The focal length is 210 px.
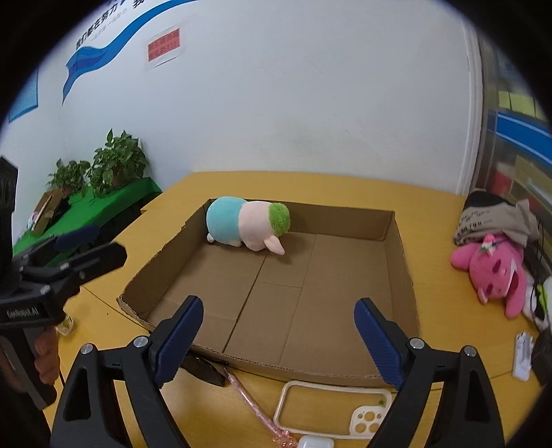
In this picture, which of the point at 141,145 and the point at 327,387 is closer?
the point at 327,387

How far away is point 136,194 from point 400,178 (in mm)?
1376

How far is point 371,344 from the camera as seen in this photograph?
0.09m

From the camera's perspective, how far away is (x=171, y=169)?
1035mm

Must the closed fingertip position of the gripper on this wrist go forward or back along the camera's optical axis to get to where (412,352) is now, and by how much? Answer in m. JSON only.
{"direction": "back", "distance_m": 0.066}

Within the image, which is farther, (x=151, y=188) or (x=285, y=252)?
(x=151, y=188)

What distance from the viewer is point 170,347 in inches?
2.81

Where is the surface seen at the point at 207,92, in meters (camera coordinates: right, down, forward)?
(-0.313, -0.650, 0.739)

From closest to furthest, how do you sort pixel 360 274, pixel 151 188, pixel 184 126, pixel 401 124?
1. pixel 360 274
2. pixel 401 124
3. pixel 184 126
4. pixel 151 188

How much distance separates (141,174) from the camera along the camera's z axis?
101.2cm

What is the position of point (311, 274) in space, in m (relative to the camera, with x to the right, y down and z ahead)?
(0.063, 0.068, 0.397)

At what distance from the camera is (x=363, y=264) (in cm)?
40.6

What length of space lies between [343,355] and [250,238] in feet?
0.91

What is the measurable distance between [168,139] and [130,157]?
0.24 meters

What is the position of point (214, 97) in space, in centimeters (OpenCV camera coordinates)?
(-27.9, -62.2, 74.8)

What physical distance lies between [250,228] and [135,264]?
0.33 metres

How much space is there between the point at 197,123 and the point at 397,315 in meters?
1.04

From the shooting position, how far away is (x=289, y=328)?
0.31 metres

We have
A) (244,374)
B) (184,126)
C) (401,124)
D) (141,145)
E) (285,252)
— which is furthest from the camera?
(141,145)

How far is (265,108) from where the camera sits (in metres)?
0.74

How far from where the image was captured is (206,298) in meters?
0.36

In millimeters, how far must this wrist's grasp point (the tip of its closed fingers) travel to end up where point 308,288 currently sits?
253

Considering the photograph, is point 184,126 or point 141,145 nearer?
point 184,126

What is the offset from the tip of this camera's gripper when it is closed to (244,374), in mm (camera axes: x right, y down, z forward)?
(-49, 155, 124)

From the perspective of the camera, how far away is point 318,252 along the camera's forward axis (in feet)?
1.47

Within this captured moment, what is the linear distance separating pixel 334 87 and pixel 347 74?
7.5cm

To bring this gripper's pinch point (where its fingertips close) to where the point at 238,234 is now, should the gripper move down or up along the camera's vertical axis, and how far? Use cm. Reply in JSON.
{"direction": "up", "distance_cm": 4.5}
